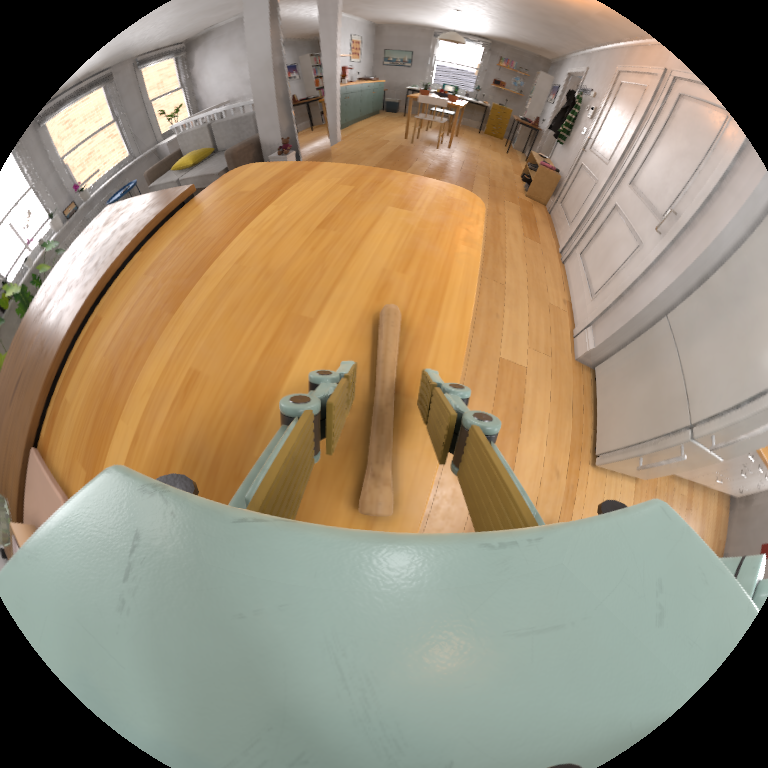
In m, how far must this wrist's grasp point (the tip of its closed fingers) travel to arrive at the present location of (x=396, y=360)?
0.06

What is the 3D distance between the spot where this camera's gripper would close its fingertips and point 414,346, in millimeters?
93

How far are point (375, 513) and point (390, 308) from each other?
194 mm

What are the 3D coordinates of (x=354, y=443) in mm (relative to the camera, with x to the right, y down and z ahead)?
(-27, 54, 234)

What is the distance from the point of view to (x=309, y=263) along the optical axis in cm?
31.3

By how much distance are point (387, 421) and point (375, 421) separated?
0.01 metres

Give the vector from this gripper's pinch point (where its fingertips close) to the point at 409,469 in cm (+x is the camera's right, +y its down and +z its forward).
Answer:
(2.0, 7.0, 2.8)

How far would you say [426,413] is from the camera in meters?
0.19

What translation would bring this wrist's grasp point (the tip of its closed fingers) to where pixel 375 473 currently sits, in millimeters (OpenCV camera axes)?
(-10, 64, 2)

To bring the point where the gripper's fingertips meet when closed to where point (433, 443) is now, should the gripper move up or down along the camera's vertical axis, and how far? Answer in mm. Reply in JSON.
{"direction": "down", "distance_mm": 29}

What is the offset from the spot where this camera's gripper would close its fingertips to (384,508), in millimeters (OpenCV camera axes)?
(-3, 90, -10)

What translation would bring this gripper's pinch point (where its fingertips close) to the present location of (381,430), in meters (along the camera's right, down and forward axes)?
(-0.005, 0.032, 0.017)

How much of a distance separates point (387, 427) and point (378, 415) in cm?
1.3

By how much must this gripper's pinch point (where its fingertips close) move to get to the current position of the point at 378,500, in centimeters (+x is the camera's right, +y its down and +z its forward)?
(-0.7, 8.3, -0.9)

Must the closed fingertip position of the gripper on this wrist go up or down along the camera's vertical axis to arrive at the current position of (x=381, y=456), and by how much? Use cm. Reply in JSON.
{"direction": "down", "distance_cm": 5.2}

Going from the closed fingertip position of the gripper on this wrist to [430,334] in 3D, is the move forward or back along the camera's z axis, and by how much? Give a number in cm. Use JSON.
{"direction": "forward", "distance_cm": 8.3}

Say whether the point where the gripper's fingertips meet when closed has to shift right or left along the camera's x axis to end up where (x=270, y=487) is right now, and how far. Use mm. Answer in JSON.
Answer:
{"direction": "left", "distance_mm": 35}

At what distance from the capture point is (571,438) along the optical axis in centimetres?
119.5

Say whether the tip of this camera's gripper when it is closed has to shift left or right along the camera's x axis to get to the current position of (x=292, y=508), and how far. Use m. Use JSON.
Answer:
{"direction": "left", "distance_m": 0.037}

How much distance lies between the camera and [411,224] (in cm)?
36.0
